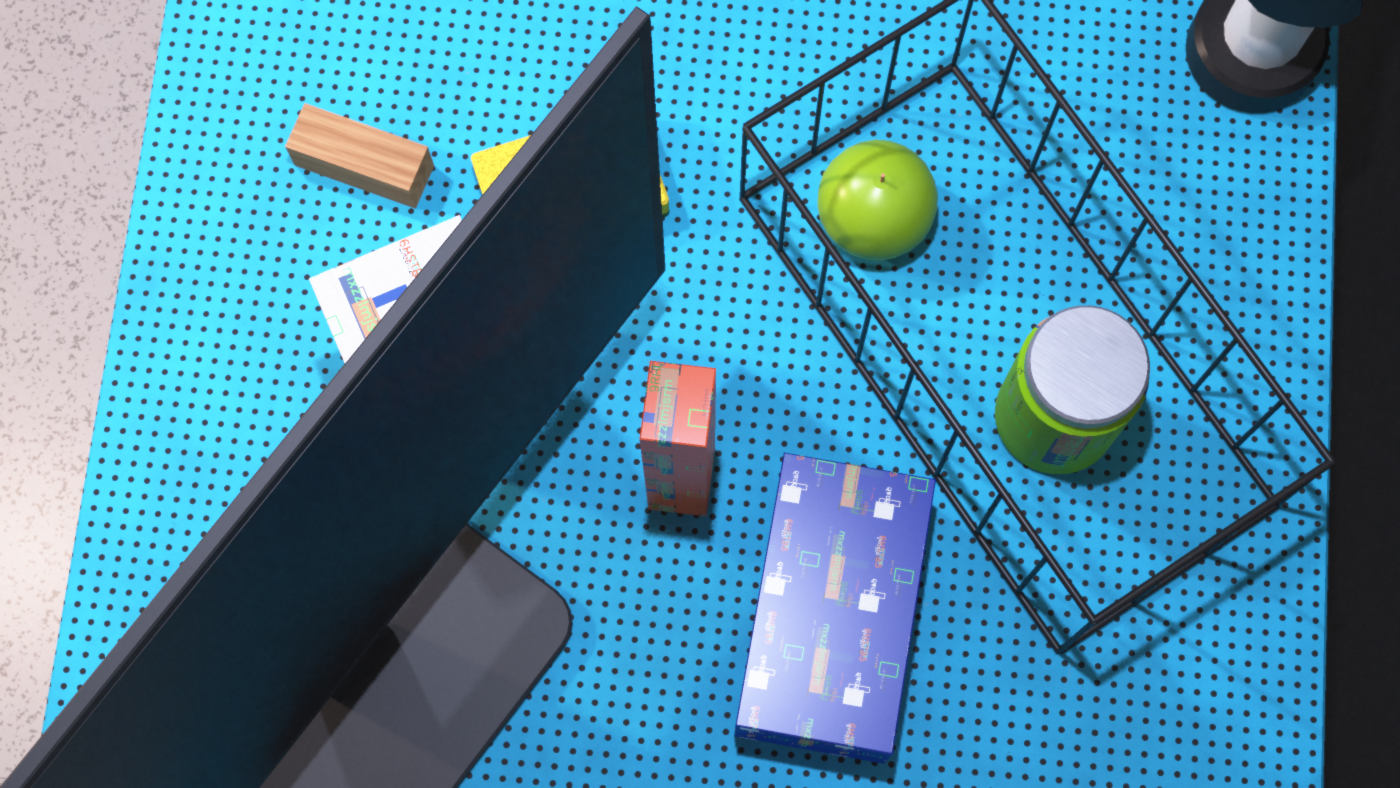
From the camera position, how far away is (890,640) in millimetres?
1294

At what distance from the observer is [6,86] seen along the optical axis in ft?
7.582

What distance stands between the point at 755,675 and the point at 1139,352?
11.77 inches

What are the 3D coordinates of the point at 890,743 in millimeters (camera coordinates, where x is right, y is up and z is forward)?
(113, -208, 1278)

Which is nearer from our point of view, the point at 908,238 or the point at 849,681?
the point at 849,681

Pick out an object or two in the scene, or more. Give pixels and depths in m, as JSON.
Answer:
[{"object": "box", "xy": [678, 437], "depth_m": 1.193}, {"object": "monitor", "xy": [395, 503], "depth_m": 1.114}]

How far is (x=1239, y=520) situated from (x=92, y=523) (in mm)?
717

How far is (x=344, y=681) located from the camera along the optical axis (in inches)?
51.76

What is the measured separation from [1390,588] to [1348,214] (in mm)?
350

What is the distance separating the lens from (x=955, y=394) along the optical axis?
140.0cm

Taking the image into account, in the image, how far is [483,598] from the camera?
1.357m

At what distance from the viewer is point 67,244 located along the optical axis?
2265mm

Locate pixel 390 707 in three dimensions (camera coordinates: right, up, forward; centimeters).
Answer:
(-19.3, -19.6, 133.9)

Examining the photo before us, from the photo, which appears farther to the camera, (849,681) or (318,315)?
(318,315)

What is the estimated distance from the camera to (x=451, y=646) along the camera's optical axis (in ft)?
4.425

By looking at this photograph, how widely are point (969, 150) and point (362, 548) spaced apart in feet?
1.782

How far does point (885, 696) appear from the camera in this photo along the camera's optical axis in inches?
50.60

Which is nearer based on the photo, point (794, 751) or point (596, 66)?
point (596, 66)
